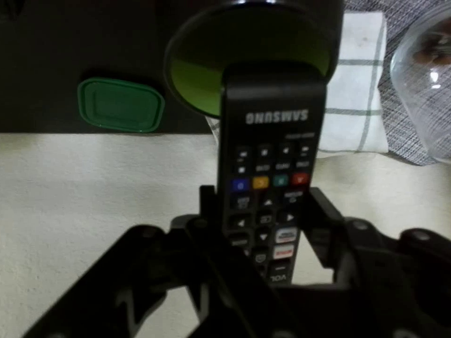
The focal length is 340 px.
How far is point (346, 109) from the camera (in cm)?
28.0
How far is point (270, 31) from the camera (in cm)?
14.8
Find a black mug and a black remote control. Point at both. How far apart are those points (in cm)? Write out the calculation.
Black mug: at (218, 33), depth ~ 15.0 cm
Black remote control: at (273, 90), depth ~ 13.4 cm
Gap across the image ~ 3.5 cm
Depth gap = 15.0 - 13.4 = 1.6 cm
Total distance = sqrt(gap across the image**2 + depth gap**2) = sqrt(3.5**2 + 1.6**2) = 3.8 cm
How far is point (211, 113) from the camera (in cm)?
20.8
